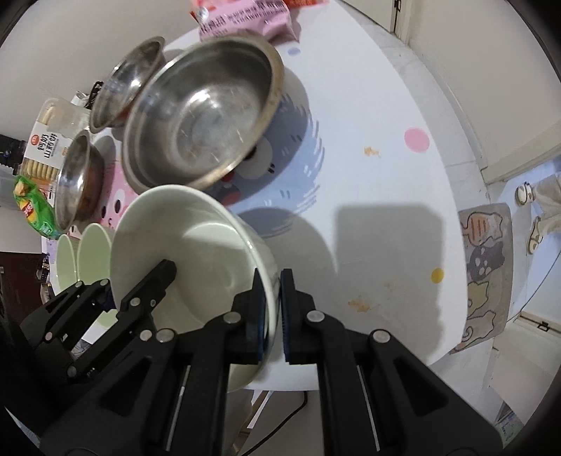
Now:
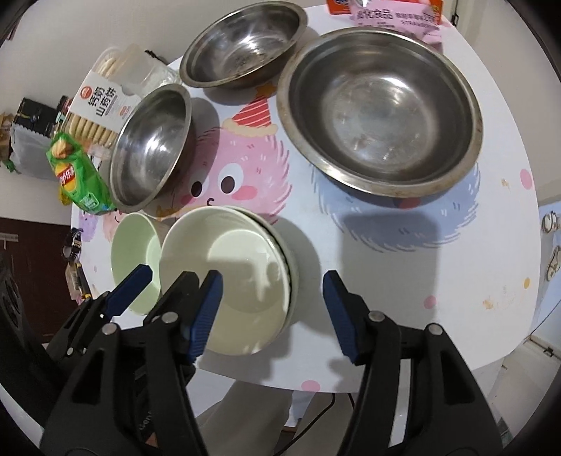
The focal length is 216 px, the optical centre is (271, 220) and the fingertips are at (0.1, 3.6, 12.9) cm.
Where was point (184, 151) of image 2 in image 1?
[88, 185]
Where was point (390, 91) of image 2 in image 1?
[218, 98]
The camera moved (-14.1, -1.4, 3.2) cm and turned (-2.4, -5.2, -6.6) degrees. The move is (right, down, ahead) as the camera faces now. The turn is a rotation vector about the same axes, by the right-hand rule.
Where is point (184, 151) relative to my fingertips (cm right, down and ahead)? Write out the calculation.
In image 1: (88, 185)
Lens distortion: too large to triangulate
Estimated depth: about 21.5 cm
Right of the camera: about -9.6 cm
Down from the camera: about -7.6 cm
From the fingertips = (right, down, depth) - fingertips = (-9.6, -7.6, 21.5) - (0.1, 3.6, 12.9) = (-9.7, -11.2, 8.6) cm
Between the fingers? no
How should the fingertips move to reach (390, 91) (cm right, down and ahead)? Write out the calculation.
In image 1: (218, 98)
Lens distortion: too large to triangulate
Estimated depth: about 17.2 cm
Right of the camera: about 12.6 cm
Down from the camera: about -13.6 cm
From the fingertips = (right, down, depth) - fingertips = (12.6, -13.6, 17.2) - (0.1, 3.6, 12.9) = (12.5, -17.2, 4.3) cm
Between the fingers? no
